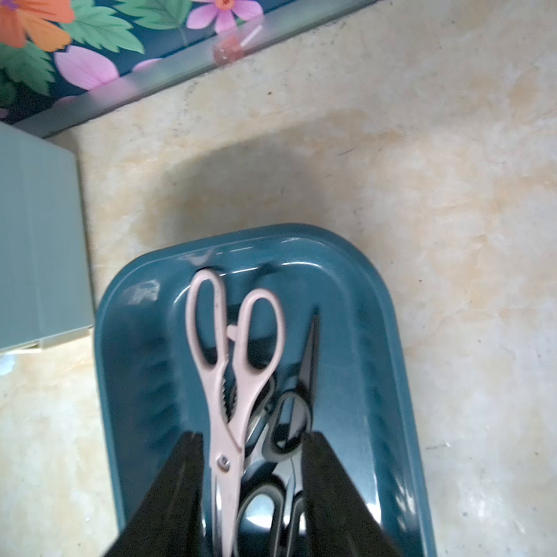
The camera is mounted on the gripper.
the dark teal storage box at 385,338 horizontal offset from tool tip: 2.5 inches to the right
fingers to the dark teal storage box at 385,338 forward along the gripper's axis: 2.2 inches
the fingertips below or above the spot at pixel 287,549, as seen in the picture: above
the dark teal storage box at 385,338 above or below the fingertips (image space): above
